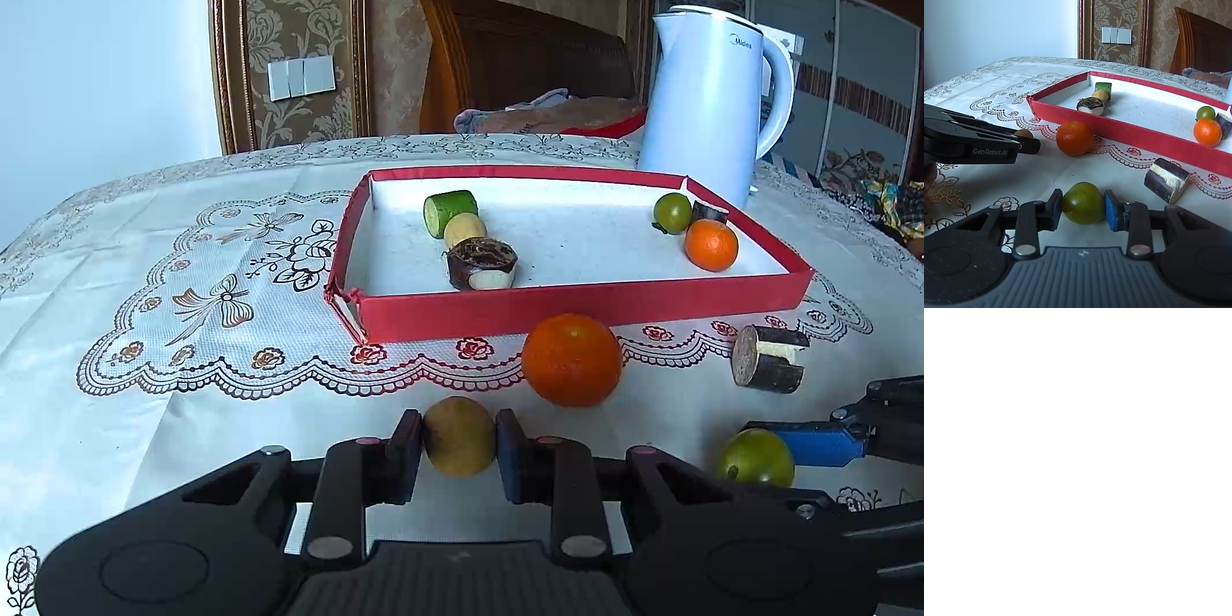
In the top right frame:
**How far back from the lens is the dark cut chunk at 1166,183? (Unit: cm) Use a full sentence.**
Looking through the camera, the dark cut chunk at 1166,183 is about 15.5 cm away.

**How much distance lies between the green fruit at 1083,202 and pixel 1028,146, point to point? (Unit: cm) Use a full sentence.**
The direct distance between the green fruit at 1083,202 and pixel 1028,146 works out to 10.5 cm.

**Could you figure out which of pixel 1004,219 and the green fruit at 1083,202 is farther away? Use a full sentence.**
Between pixel 1004,219 and the green fruit at 1083,202, the object deeper in the scene is the green fruit at 1083,202.

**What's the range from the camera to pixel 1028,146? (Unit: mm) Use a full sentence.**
Pixel 1028,146 is at a depth of 203 mm.

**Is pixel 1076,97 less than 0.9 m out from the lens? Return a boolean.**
True

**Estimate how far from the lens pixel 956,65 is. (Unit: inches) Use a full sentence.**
The range from the camera to pixel 956,65 is 38.0 in.

